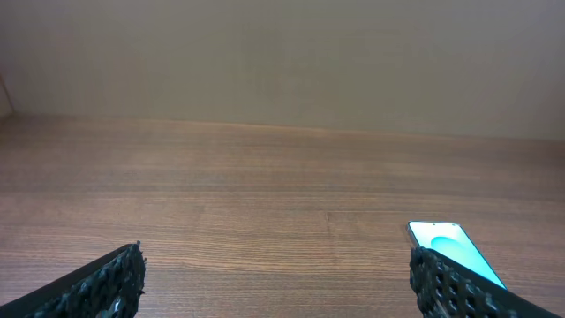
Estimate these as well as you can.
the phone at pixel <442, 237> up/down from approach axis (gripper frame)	down by 166 millimeters
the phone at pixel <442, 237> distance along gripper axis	201 millimeters
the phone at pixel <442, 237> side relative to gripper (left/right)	right
